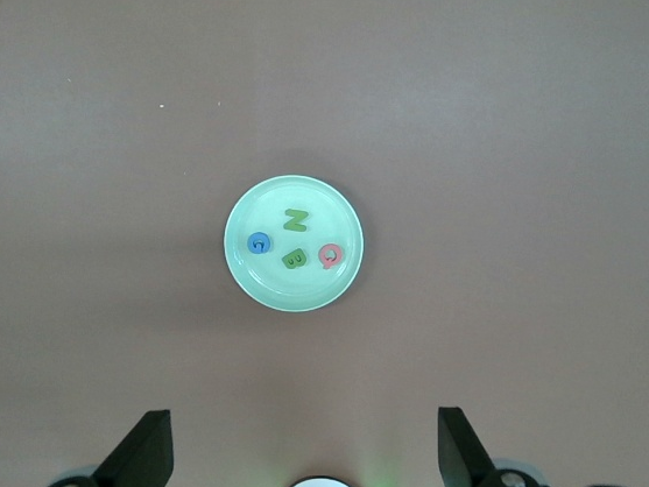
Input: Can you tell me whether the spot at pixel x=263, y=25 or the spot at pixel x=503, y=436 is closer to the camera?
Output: the spot at pixel x=263, y=25
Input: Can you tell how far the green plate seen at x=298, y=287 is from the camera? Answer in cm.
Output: approximately 67.6 centimetres
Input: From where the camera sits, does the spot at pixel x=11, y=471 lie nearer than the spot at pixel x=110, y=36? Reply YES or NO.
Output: NO
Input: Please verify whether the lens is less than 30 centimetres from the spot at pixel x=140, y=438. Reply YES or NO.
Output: YES
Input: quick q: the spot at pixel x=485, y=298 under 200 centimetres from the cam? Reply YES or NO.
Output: YES
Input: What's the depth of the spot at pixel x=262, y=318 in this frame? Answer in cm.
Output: approximately 69.5 centimetres
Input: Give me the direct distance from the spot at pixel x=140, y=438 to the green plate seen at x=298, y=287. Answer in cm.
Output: approximately 54.8 centimetres
